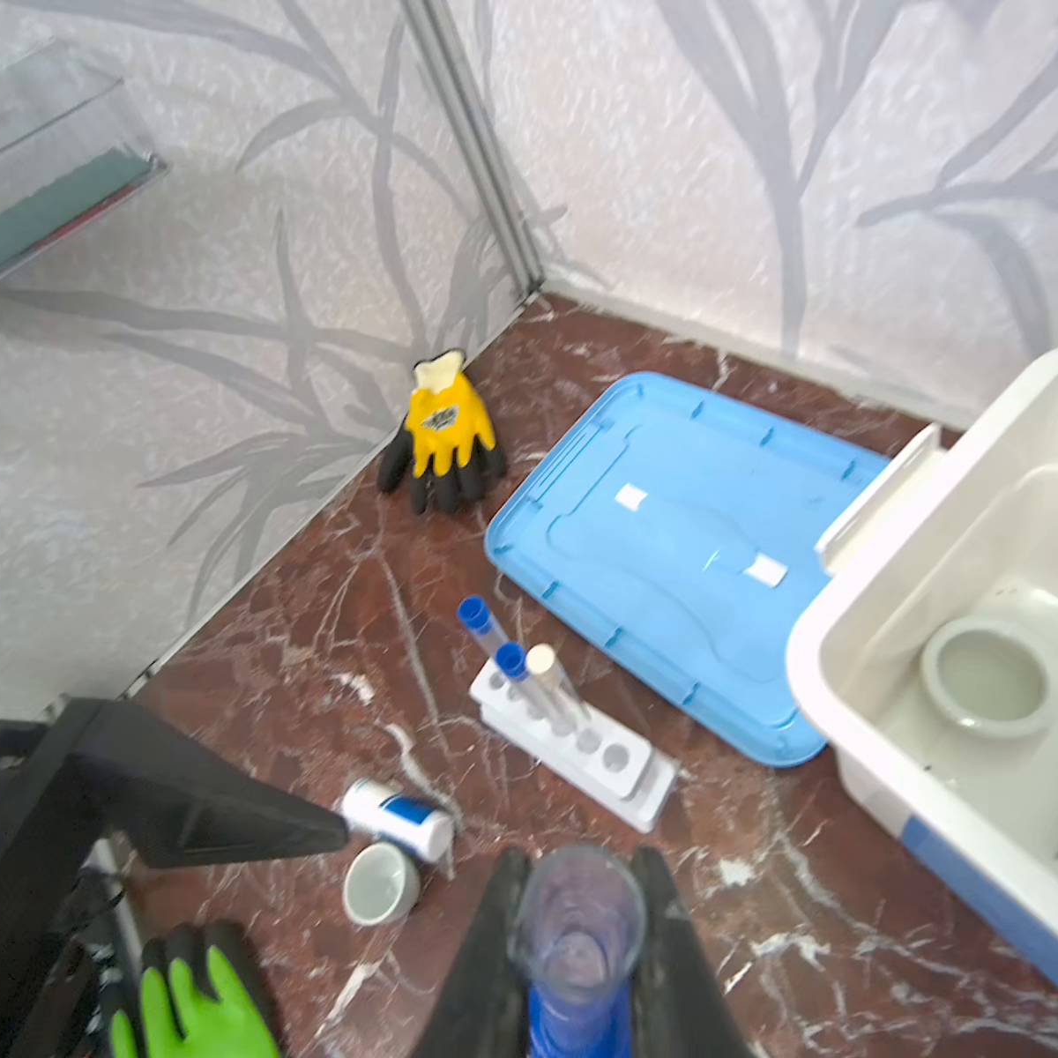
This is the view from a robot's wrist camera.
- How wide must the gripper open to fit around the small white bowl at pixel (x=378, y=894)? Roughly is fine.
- Edge to edge, the small white bowl at pixel (x=378, y=894) spans 5 centimeters.
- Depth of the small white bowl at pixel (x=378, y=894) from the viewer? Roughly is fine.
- The picture puts the small white bowl at pixel (x=378, y=894) at a depth of 41 centimeters.
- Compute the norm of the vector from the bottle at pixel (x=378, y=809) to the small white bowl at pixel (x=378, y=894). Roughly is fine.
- The estimated distance from the small white bowl at pixel (x=378, y=894) to the bottle at pixel (x=378, y=809) is 5 centimeters.
